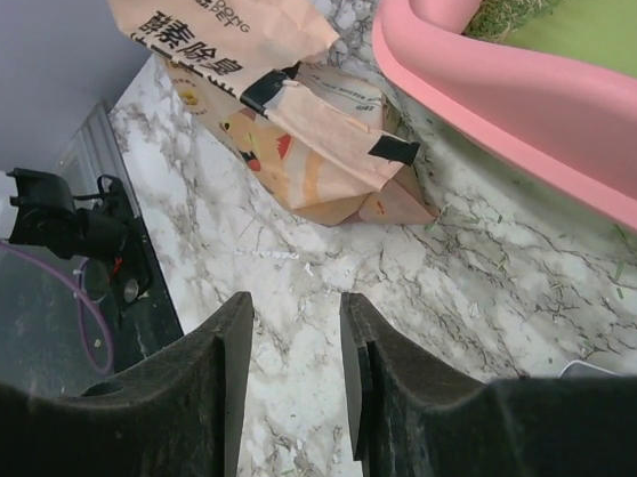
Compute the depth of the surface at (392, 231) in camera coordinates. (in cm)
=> Approximately 38.1 cm.
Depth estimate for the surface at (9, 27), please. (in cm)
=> Roughly 62.4 cm from the viewpoint.
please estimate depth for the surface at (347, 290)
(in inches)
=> Estimated at 15.5 in.
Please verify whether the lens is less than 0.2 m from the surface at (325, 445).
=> No.
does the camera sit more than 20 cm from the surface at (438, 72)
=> Yes.
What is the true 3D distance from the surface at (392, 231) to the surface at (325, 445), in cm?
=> The distance is about 18.7 cm.
